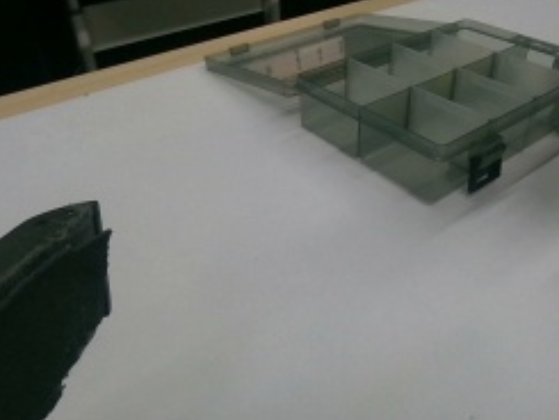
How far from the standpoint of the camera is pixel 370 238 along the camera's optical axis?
10.73 inches

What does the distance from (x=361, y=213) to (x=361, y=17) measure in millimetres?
337

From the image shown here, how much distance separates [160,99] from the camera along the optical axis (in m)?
0.410

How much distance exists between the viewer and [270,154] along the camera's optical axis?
0.342 m

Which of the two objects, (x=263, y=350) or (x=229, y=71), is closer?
(x=263, y=350)

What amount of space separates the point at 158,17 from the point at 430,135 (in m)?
1.269

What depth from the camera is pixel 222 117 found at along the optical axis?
384 mm

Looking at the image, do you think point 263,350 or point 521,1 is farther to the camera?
point 521,1

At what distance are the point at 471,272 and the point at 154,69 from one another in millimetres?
353

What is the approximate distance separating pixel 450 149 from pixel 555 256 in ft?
0.259

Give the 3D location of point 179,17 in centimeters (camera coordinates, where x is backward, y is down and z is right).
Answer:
(-141.0, -55.4, -28.6)

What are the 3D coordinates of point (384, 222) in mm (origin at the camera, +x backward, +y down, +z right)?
(-282, 7, 60)

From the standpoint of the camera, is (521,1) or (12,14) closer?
(521,1)

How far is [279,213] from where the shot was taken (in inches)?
11.55

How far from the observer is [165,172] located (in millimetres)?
330

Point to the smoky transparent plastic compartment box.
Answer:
(425, 103)

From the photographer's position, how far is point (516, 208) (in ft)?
0.938

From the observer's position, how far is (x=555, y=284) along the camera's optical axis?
0.791ft
